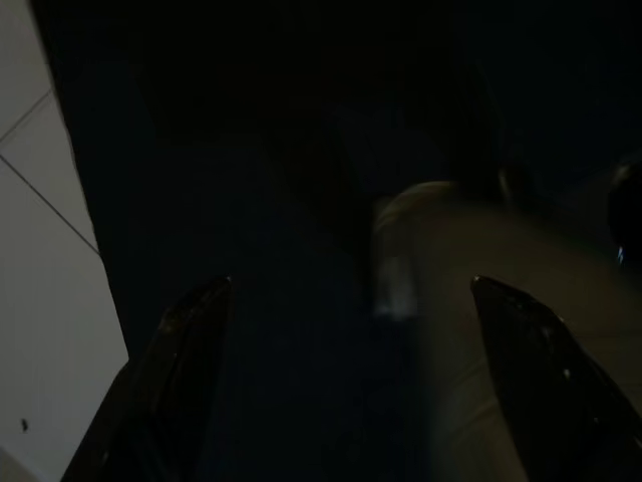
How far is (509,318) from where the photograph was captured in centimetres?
8.9

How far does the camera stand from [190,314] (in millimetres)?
83

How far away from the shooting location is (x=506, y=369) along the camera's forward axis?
0.298 feet

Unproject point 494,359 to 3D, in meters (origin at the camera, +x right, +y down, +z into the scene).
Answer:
(0.041, 0.028, 0.097)

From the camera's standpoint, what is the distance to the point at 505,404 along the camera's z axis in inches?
3.56

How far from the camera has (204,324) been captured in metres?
0.086

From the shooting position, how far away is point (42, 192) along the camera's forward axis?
655 mm

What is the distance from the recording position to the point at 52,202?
2.174ft

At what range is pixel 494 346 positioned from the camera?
0.097m

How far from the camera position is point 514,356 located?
0.285ft
